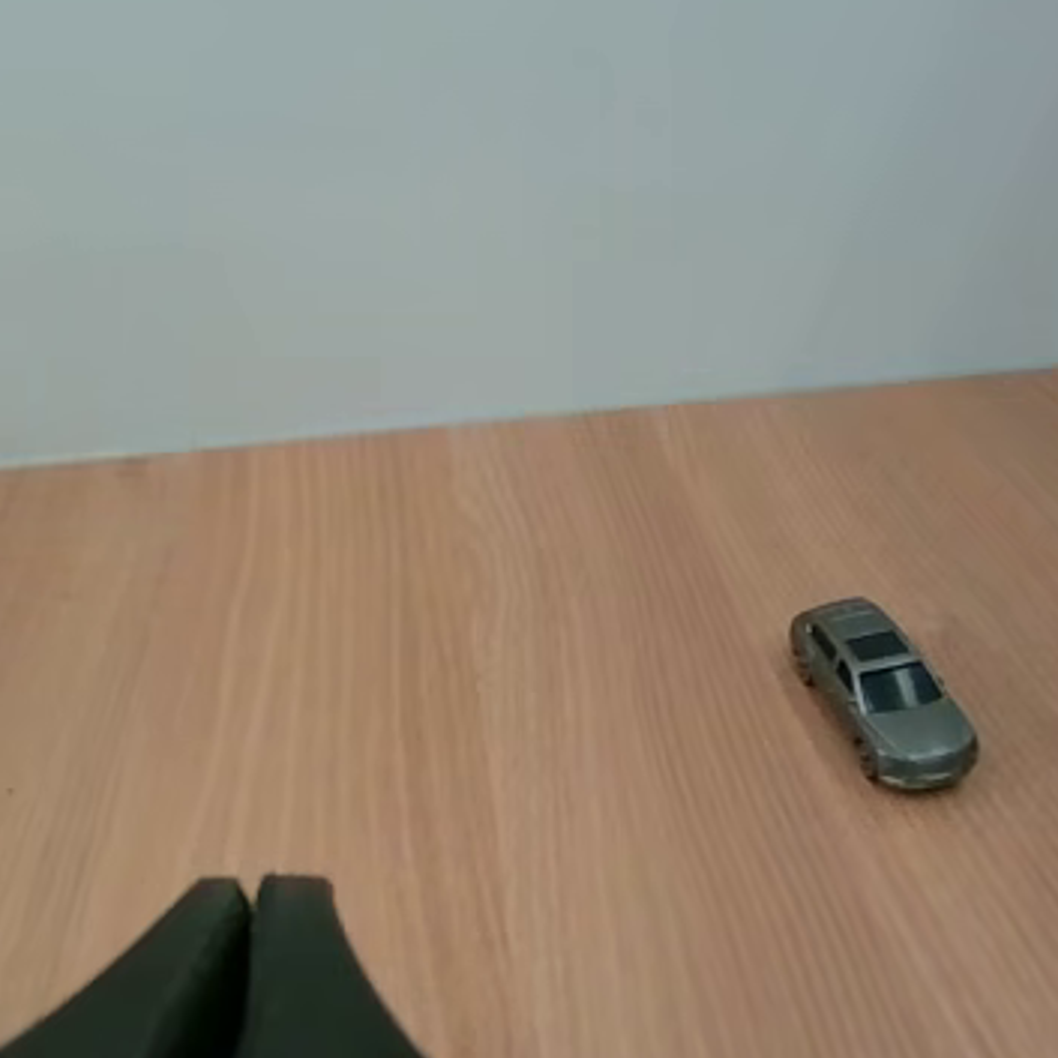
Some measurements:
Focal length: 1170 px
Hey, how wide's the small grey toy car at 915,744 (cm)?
2.6 cm

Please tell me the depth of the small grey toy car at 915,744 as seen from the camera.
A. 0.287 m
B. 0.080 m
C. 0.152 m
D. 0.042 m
A

